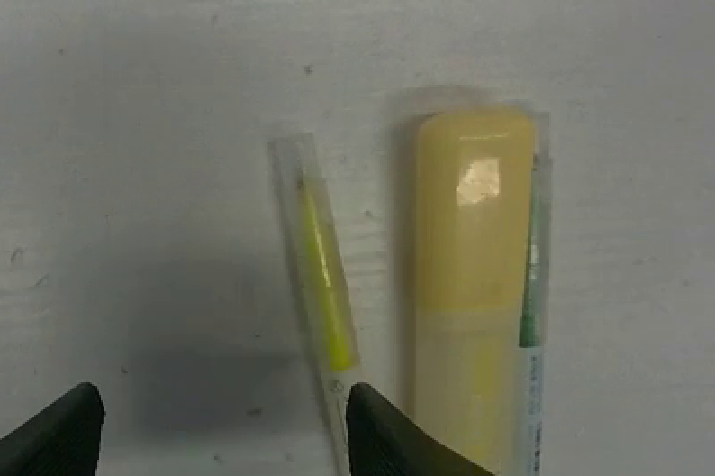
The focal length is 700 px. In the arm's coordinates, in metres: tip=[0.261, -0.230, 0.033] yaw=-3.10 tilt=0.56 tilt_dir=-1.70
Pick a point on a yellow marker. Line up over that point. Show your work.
Yellow marker: at (472, 154)
Spot straight below the gripper: (210, 397)
Gap right in the picture ≈ 0.051 m
Gap up in the picture ≈ 0.058 m
Picture right, in the arm's axes = (cos(yaw), sin(yaw)) = (cos(-3.10), sin(-3.10)) = (-0.999, -0.042)
Picture up, in the arm's axes = (-sin(yaw), cos(yaw)) = (0.042, -0.999)
Move = gap right * picture right + gap up * picture up = 0.051 * (-0.999, -0.042) + 0.058 * (0.042, -0.999) = (-0.049, -0.060) m
Goal = tip + move = (0.261, -0.230) + (-0.049, -0.060) = (0.212, -0.290) m
Distance to move = sqrt((-0.049)^2 + (-0.060)^2) = 0.077 m
Lined up before moving (within 0.02 m)? 0.077 >= 0.02, so no
